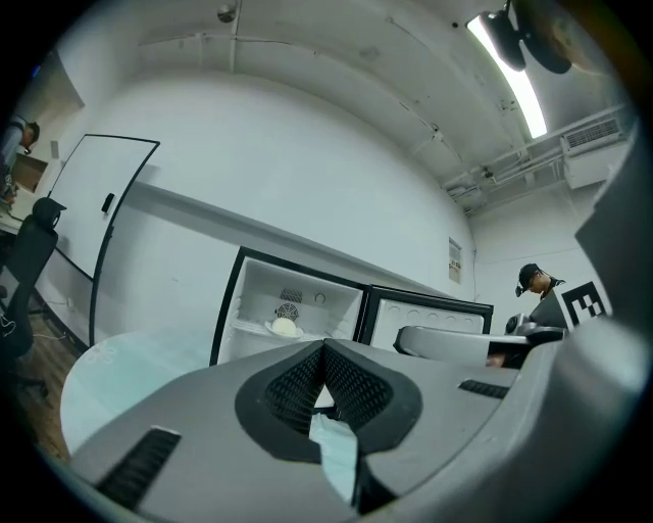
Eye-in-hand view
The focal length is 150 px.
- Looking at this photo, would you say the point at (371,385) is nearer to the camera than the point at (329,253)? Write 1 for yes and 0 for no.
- 1
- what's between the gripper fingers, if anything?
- A thin, pale bluish-white item
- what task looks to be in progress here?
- The gripper seems to be moving a pale, thin item near an open white compartment.
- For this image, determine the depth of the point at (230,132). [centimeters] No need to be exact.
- 81 centimeters.
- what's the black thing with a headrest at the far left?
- An office chair
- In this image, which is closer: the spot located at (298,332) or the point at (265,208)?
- The spot located at (298,332).
